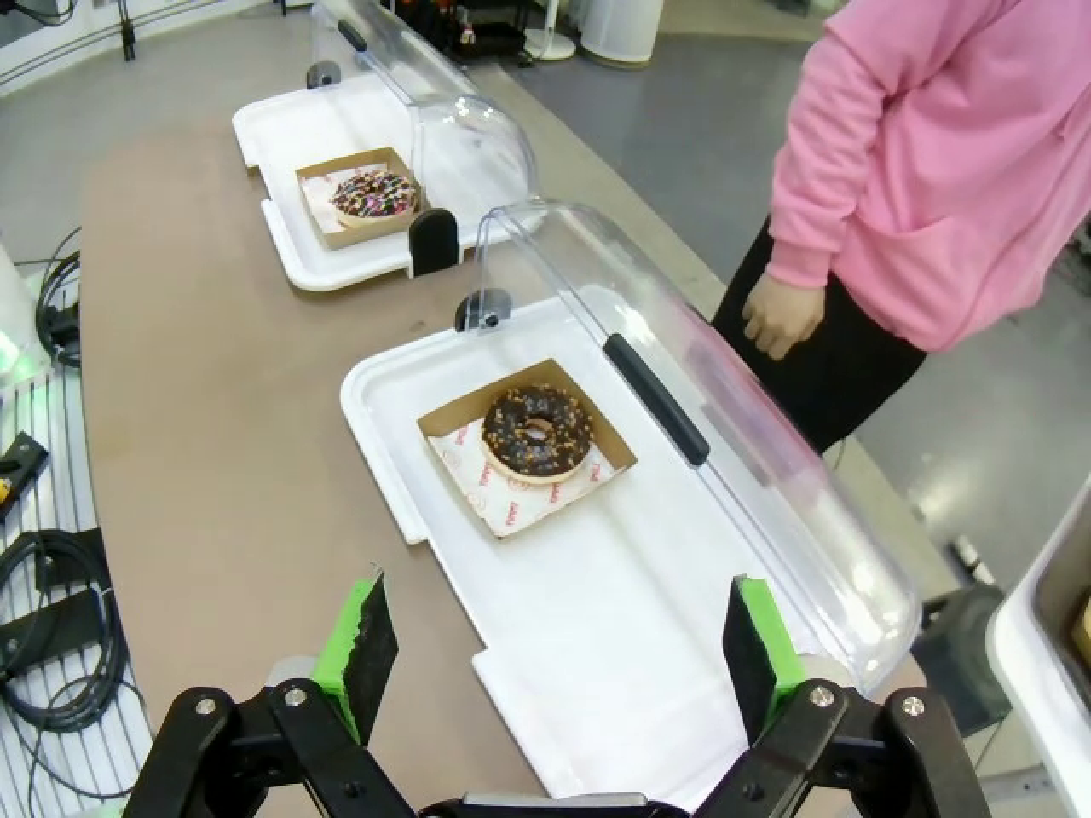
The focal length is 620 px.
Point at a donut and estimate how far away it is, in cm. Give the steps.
Pixel: (536, 426)
Edge pixels: (483, 434), (590, 434)
Apparent span = 590 − 483 = 107 px
True span ≈ 9.1 cm
Depth = focal length × true span / apparent span = 620 × 9.1 / 107 = 52.7 cm
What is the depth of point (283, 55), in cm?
273.8
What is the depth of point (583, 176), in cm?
233.0
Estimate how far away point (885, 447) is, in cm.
184.7
